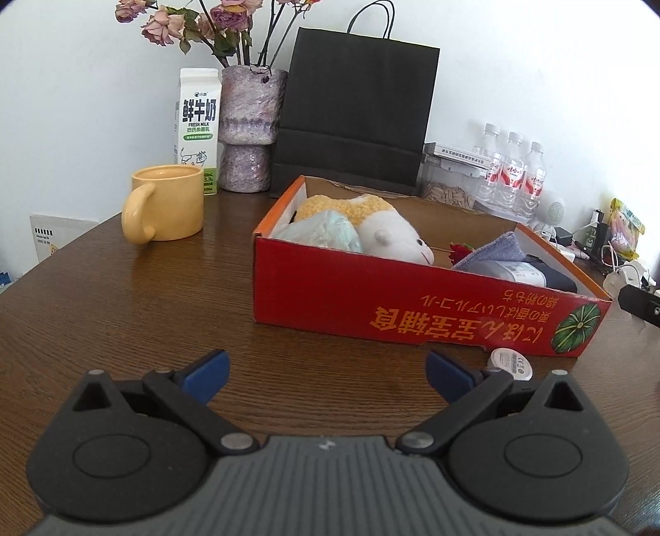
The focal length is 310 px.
what is distance of the surface at (352, 179) to the camera
A) 36.7 cm B) 52.6 cm
B

Estimate the camera's range to the surface at (296, 430).
A) 4.5 cm B) 8.3 cm C) 15.3 cm
C

Compute the depth of the surface at (364, 428) in camera coordinates.
A) 9.2 cm B) 16.0 cm
B

Which one's nearer, the surface at (166, 411) or the surface at (477, 378)?
A) the surface at (477, 378) B) the surface at (166, 411)
B

How far does the camera sit from the surface at (246, 112)?
A) 23.0 cm B) 46.7 cm
B

Is distance camera to the surface at (251, 103) smaller than 20 cm?
A) Yes B) No
B

